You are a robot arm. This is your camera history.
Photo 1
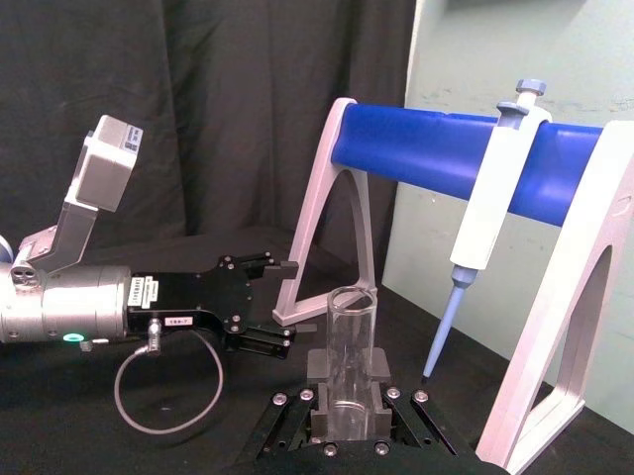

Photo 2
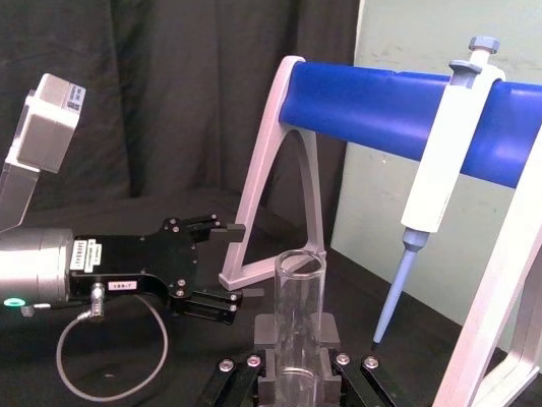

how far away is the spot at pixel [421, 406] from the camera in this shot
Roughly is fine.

Roughly 0.36 m

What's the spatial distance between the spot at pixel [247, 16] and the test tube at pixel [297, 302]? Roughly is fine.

Roughly 0.71 m

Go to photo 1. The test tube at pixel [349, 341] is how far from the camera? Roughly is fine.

Roughly 0.14 m

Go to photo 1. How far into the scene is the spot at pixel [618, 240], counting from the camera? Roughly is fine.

Roughly 0.27 m

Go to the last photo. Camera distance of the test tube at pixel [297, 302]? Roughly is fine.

Roughly 0.14 m

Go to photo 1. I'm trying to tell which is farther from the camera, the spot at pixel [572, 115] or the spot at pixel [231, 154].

The spot at pixel [231, 154]

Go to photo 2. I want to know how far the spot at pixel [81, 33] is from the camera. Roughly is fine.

Roughly 0.60 m

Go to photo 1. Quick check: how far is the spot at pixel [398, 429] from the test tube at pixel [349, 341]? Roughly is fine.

Roughly 0.03 m

